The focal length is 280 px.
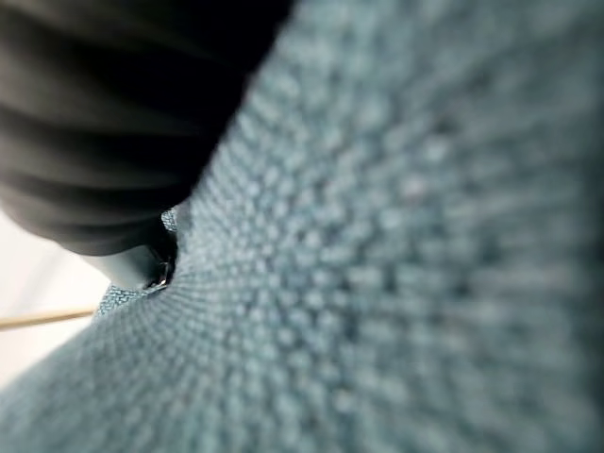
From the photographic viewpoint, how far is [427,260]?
0.106ft

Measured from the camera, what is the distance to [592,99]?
3.3 centimetres

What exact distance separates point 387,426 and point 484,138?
3.3cm

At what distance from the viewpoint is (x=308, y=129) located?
0.037 metres

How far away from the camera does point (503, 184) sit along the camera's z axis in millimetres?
30

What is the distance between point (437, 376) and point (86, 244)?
90 millimetres

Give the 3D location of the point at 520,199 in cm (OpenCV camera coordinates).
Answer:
(2.3, -0.4, 2.9)

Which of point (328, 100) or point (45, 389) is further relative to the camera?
point (45, 389)

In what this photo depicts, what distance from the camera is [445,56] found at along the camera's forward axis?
0.037 m

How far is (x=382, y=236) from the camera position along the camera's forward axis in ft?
0.099

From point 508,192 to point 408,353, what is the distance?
0.067 feet

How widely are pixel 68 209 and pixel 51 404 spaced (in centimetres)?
3.9

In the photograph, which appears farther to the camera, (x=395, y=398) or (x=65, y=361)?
(x=65, y=361)

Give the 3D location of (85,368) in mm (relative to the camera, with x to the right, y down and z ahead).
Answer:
(-47, 29, 64)

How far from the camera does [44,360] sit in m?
0.080

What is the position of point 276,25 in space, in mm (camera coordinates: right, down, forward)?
(-2, -29, 38)

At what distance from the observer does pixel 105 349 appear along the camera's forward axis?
68mm

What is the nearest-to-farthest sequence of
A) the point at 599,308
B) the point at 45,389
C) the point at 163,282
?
the point at 599,308 < the point at 45,389 < the point at 163,282

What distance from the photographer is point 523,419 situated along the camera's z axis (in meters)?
0.026

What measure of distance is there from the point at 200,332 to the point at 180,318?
0.50 inches

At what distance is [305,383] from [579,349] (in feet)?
0.090

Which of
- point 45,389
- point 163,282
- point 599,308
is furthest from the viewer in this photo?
point 163,282

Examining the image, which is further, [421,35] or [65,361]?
[65,361]
